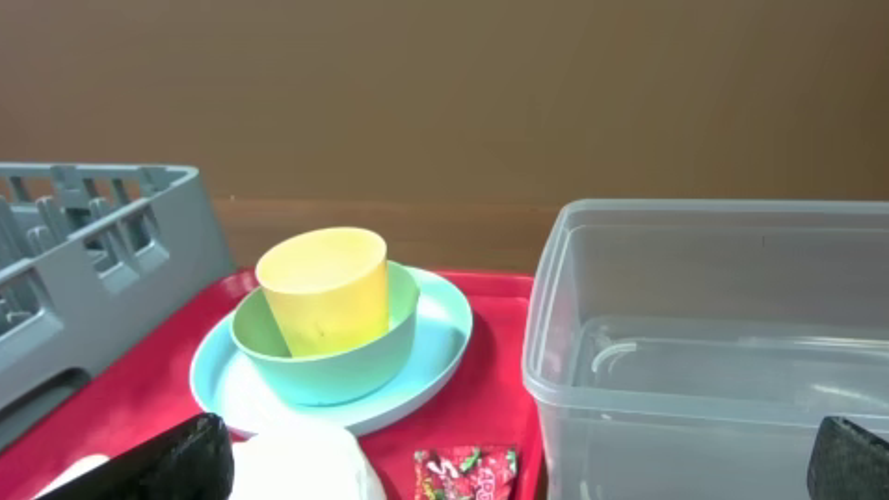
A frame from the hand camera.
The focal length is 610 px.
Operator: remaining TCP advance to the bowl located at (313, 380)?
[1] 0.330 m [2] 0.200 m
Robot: 2
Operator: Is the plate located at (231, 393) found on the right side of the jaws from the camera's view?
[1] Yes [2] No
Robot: 2
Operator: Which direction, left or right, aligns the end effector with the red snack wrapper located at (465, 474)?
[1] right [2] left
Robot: 2
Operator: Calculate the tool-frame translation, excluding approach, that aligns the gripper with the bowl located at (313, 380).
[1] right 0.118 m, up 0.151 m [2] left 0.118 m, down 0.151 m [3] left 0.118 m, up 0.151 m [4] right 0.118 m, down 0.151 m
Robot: 2
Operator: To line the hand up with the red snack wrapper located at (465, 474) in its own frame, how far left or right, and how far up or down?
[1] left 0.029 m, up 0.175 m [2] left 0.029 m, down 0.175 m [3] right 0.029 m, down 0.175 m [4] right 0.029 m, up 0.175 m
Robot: 2
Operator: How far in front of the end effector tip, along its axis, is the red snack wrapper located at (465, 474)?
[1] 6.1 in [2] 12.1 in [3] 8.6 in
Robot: 1
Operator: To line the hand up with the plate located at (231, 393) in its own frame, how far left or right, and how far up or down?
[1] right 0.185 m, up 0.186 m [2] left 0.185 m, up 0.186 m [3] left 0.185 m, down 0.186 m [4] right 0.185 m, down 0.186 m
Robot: 3
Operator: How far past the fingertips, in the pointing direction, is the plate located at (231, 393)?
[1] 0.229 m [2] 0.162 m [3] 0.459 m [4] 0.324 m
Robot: 1
